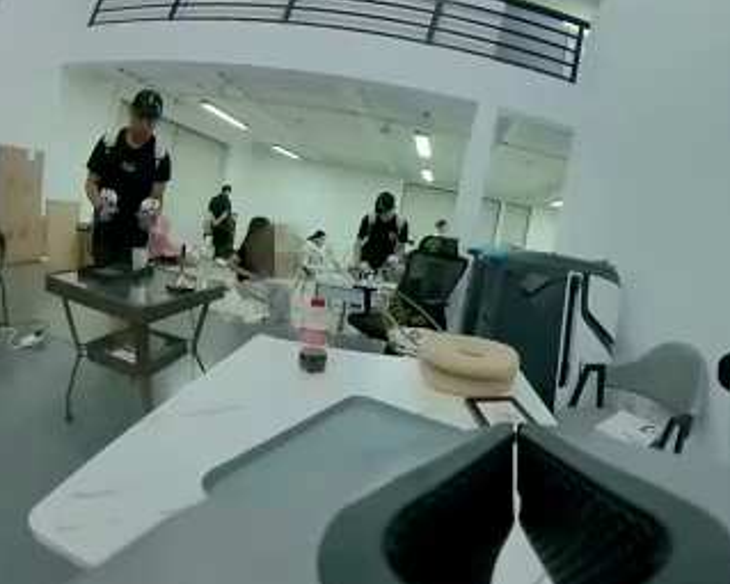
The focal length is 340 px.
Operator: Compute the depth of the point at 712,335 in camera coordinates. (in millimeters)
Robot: ~854 mm
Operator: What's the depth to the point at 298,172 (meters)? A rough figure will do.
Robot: ~6.04 m
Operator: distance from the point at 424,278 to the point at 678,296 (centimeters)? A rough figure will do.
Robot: ~173 cm
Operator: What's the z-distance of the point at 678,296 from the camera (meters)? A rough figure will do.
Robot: ~1.07 m
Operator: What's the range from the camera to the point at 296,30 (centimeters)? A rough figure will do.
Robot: ~302 cm
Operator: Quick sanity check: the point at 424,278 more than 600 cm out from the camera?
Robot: no
